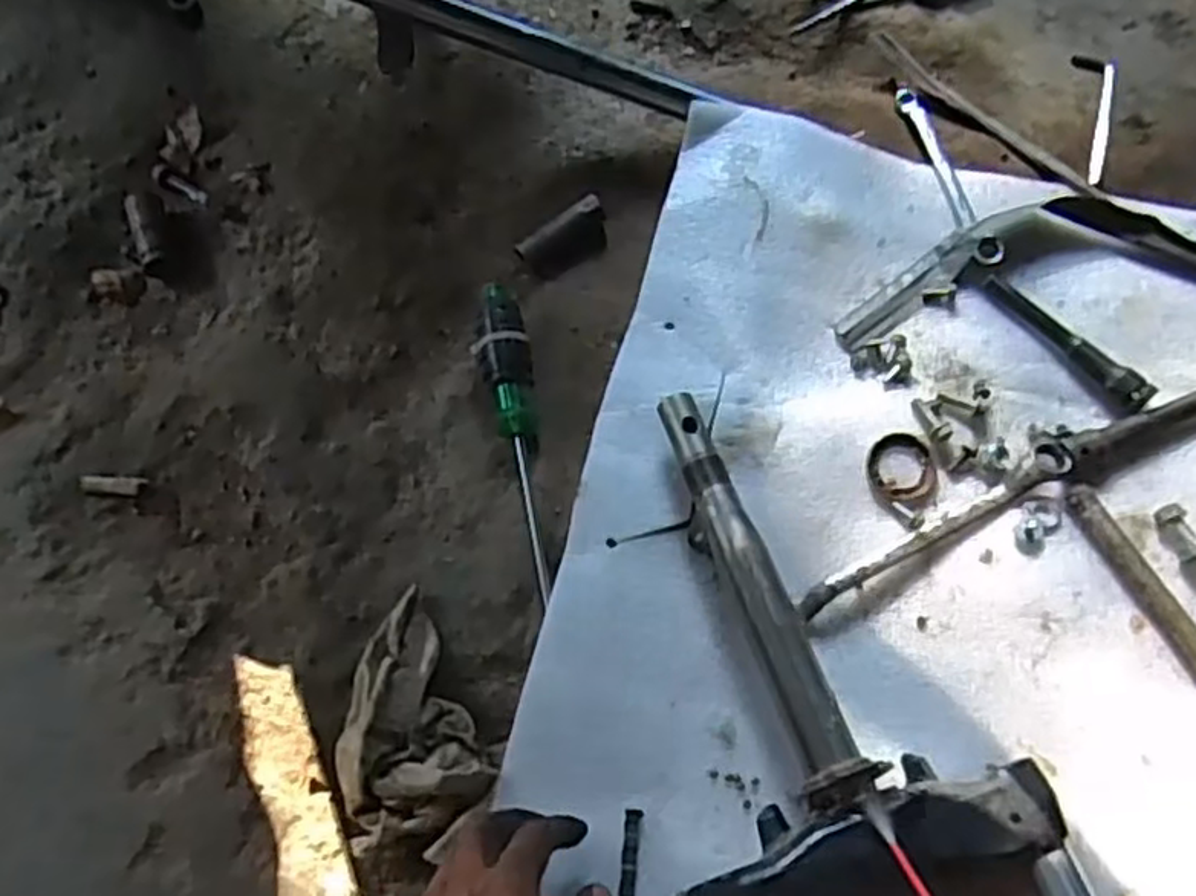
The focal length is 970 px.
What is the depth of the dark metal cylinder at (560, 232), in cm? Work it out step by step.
Endpoints: (524, 268), (604, 212)
Actual size ≈ 7.0 cm
Size in the image = √((604 − 524)² + (268 − 212)²) = 98 px
Depth = focal length × actual size ÷ size in the image = 970 × 7.0 ÷ 98 = 69.3 cm
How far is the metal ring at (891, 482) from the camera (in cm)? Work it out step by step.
Endpoints: (865, 469), (936, 469)
Actual size ≈ 4.5 cm
Size in the image = 936 − 865 = 71 px
Depth = focal length × actual size ÷ size in the image = 970 × 4.5 ÷ 71 = 61.5 cm
